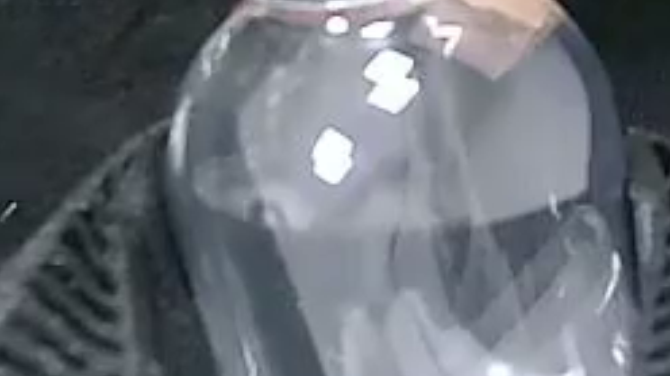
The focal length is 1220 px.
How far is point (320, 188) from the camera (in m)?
0.110
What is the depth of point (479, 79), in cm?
11.3
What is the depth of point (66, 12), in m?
0.237
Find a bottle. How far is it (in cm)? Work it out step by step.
Location: (395, 177)
Endpoints: (176, 233), (628, 233)
Apparent size = 628 − 176 = 452 px
Actual size ≈ 4.3 cm
Distance from the camera = focal length × actual size / apparent size = 1220 × 4.3 / 452 = 11.6 cm
